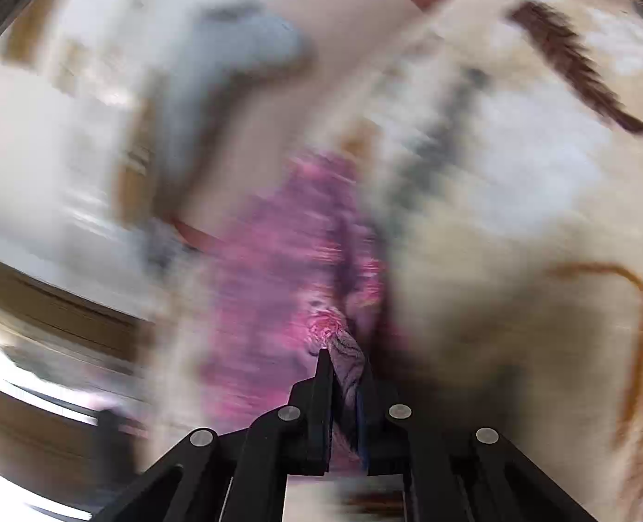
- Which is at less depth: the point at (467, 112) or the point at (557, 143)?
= point at (557, 143)
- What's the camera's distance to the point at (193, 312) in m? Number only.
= 0.537
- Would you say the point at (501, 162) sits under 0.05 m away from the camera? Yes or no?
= No
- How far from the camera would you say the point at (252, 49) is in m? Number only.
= 0.335
